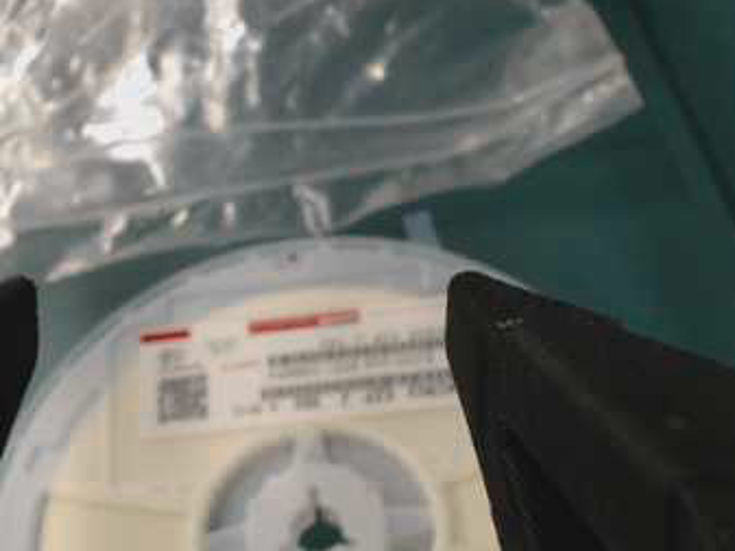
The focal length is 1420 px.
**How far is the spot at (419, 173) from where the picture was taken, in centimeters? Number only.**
42.7

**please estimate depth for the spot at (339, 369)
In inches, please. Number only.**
15.3

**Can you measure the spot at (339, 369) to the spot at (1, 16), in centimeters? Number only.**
18.2

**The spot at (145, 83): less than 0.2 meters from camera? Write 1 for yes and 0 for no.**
0

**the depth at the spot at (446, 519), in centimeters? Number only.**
36.4

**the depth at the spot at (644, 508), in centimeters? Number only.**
9.3

